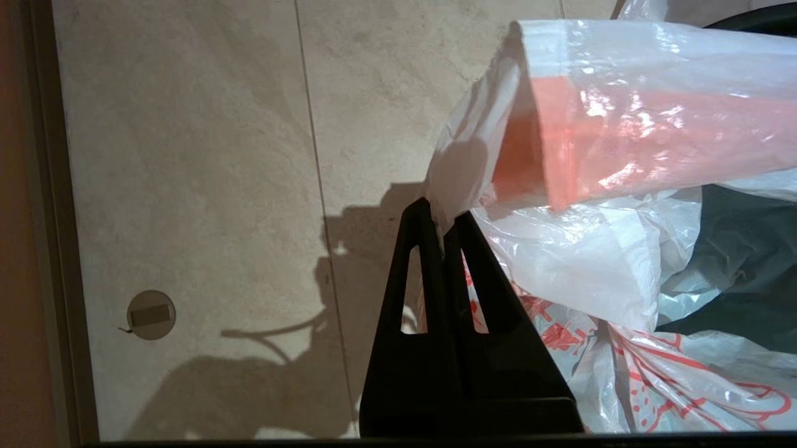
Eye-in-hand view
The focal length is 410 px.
Say the depth of the small round floor fitting. No need to be exact. about 0.47 m
The small round floor fitting — how wide is it in reality? No need to be exact. about 0.06 m
